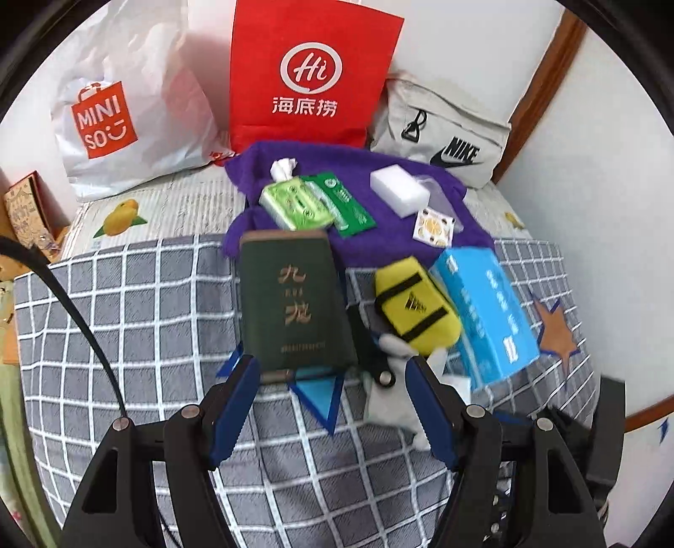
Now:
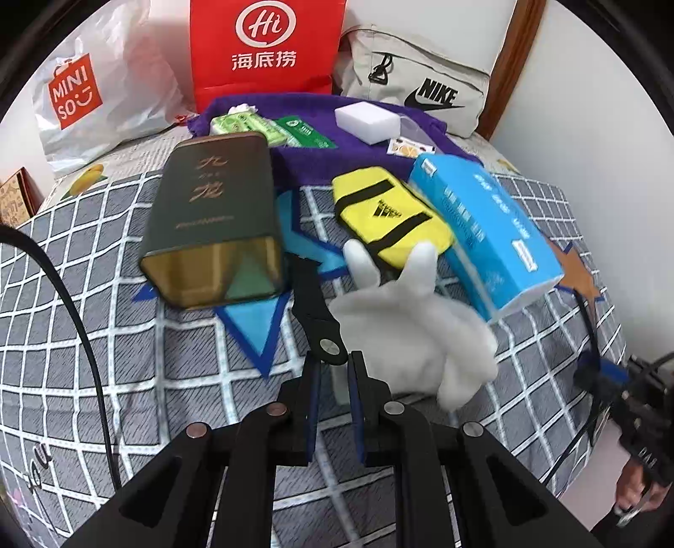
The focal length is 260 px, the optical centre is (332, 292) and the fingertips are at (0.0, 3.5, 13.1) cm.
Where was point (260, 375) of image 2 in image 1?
[328, 432]
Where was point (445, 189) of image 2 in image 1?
[461, 288]
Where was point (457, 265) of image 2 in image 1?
[460, 346]
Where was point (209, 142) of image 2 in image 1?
[280, 240]
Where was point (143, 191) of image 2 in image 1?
[201, 260]
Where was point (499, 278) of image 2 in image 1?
[489, 365]
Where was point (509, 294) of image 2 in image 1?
[494, 378]
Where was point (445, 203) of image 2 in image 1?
[460, 299]
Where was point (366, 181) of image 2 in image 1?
[402, 275]
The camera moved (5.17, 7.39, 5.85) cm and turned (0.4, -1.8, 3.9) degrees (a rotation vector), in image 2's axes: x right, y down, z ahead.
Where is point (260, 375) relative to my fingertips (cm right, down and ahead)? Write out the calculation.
In image 1: (328, 432)
Lens distortion: noticeable, but triangulation still works here
Without the rotation = (328, 432) rotated by (-0.4, 1.8, -3.9) degrees = (346, 434)
Shift in x = 346 - 260 = 86 px
Pixels from centre = 346 - 332 = 14 px
Depth = (focal length * move right - pixels from centre * move ahead) / shift = (260 * 5.17 - 14 * 5.85) / 86 = (1344.2 - 81.9) / 86 = 1262.3 / 86 = 14.7 cm
Right of the camera ≈ -4.4 cm
Down from the camera ≈ 5.0 cm
Offset = (right, down, depth) - fingertips = (-4.4, 5.0, 14.7) - (0.0, 3.5, 13.1) = (-4.4, 1.5, 1.6) cm
Between the fingers? no
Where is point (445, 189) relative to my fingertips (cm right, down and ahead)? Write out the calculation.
In image 1: (461, 288)
Lens distortion: too large to triangulate
Depth ≈ 18.9 cm
Right of the camera ≈ 9.3 cm
Down from the camera ≈ -8.6 cm
Offset = (right, down, depth) - fingertips = (9.3, -8.6, 18.9) - (0.0, 3.5, 13.1) = (9.3, -12.1, 5.8) cm
Between the fingers? no
